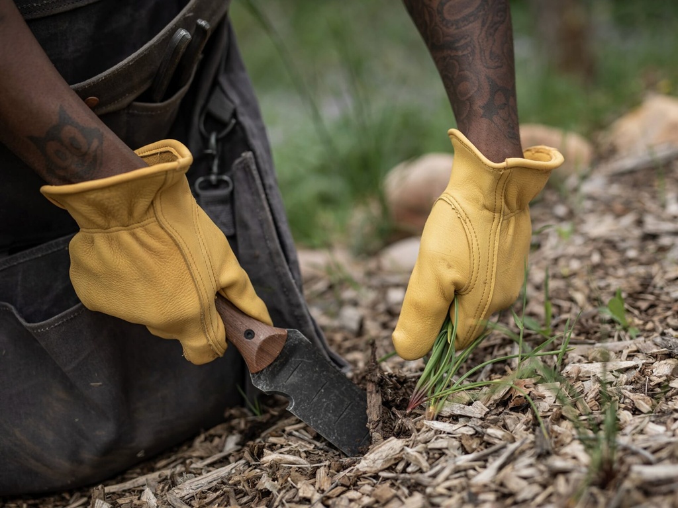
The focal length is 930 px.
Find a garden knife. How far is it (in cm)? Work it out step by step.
Pixel: (300, 378)
Edge pixels: (216, 301), (369, 442)
Size in pixels = sqrt((369 - 216)**2 + (442 - 301)**2) = 208 px
True size ~ 17.1 cm
Depth = focal length * true size / size in pixels = 930 * 17.1 / 208 = 76.5 cm
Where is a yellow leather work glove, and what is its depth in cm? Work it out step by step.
Pixel: (472, 247)
Edge pixels: (415, 358), (533, 147)
Size in pixels = sqrt((533 - 415)**2 + (358 - 147)**2) = 242 px
True size ~ 19.4 cm
Depth = focal length * true size / size in pixels = 930 * 19.4 / 242 = 74.6 cm
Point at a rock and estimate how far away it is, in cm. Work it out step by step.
Pixel: (416, 190)
Edge pixels: (394, 226), (437, 153)
Size in pixels = sqrt((437 - 394)**2 + (226 - 153)**2) = 85 px
True size ~ 11.7 cm
Depth = focal length * true size / size in pixels = 930 * 11.7 / 85 = 128.0 cm
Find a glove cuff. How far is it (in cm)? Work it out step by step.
Pixel: (124, 188)
Edge pixels: (69, 213), (192, 159)
Size in pixels = sqrt((192 - 69)**2 + (213 - 159)**2) = 134 px
True size ~ 9.6 cm
Depth = focal length * true size / size in pixels = 930 * 9.6 / 134 = 66.6 cm
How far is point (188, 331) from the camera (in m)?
0.72
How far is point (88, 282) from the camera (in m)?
0.71
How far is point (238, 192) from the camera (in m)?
0.83
